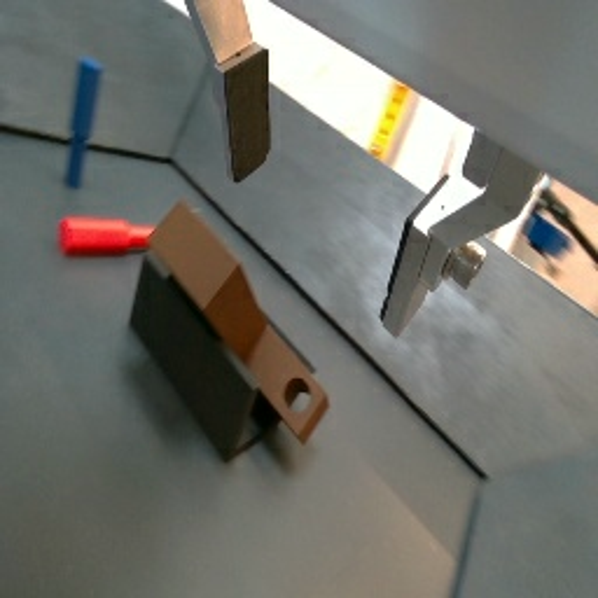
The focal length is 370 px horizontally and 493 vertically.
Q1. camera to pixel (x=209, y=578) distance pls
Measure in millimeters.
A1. ~183 millimeters

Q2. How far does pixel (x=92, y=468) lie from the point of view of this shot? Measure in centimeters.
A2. ~19.5 centimeters

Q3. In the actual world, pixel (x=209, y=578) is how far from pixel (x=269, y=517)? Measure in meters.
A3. ~0.050 meters

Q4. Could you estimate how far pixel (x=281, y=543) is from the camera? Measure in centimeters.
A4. ~21.6 centimeters

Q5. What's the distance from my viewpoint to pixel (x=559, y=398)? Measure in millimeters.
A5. ~384 millimeters

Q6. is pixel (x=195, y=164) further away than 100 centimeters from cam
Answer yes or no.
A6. no

